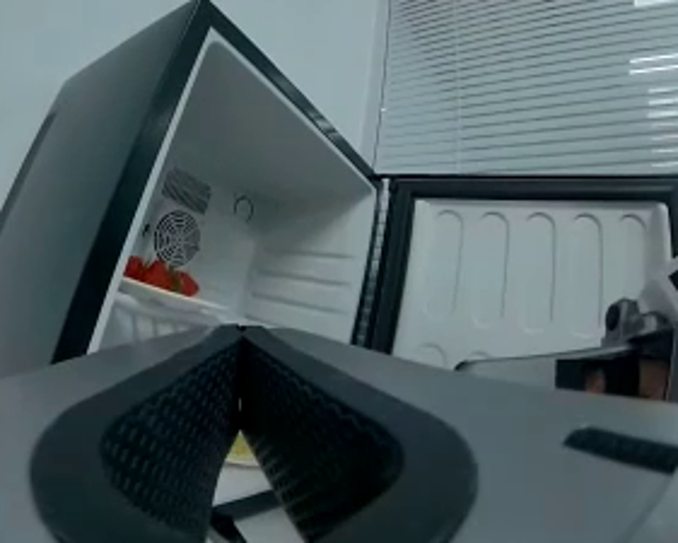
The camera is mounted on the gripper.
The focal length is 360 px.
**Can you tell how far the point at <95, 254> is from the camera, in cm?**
Depth: 20.4 cm.

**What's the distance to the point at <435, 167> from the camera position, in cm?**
Estimated at 66.5 cm.

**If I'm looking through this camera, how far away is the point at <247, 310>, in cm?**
The camera is 62.4 cm from the point at <247, 310>.

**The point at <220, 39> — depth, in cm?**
Maybe 26.2 cm.

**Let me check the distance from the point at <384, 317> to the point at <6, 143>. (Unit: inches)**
Roughly 23.0 in.

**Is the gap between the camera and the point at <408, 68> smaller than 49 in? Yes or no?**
yes

